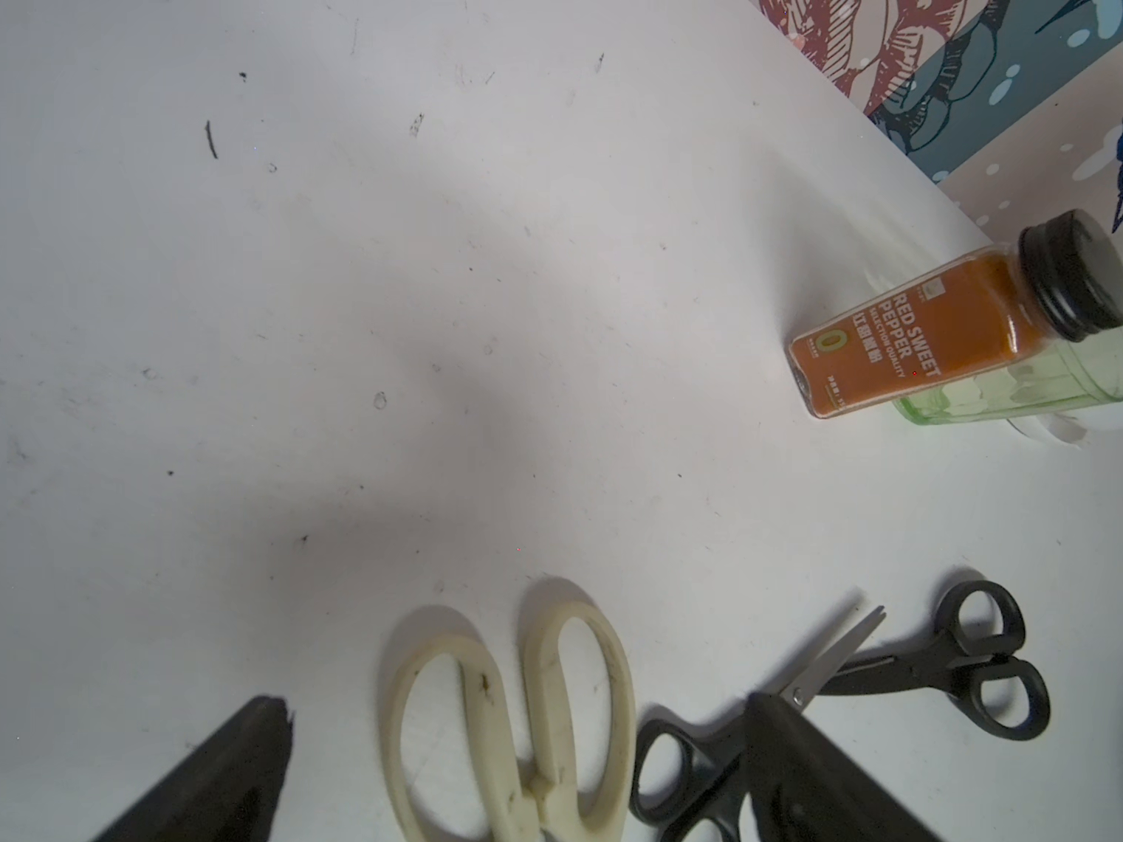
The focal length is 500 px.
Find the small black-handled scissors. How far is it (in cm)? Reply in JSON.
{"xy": [957, 662], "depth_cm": 25.0}
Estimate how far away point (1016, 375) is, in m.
0.237
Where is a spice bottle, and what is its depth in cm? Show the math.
Position in the image: (972, 318)
Edge pixels: (938, 269), (979, 372)
Size in pixels = sqrt((979 - 938)^2 + (372 - 269)^2) = 111 px
Actual size: about 4.1 cm
Distance = focal length * actual size / size in pixels = 500 * 4.1 / 111 = 18.5 cm
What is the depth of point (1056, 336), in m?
0.181
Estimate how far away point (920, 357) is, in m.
0.209
